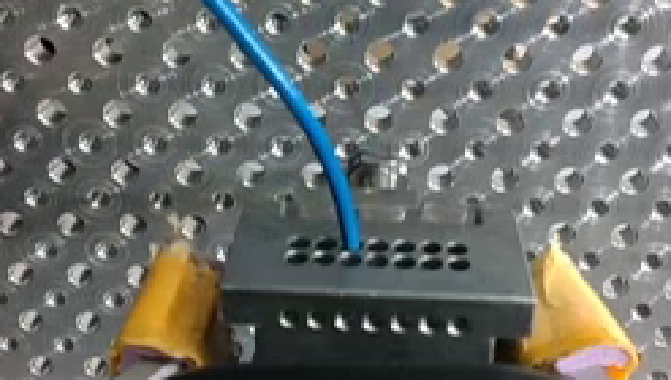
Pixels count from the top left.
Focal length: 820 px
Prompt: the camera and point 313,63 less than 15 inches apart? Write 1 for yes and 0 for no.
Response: 1

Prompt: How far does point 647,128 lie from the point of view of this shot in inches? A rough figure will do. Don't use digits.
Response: ten inches

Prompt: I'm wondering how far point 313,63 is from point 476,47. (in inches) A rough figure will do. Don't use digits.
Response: two inches

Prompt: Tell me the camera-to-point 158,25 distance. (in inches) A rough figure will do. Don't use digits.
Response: nine inches

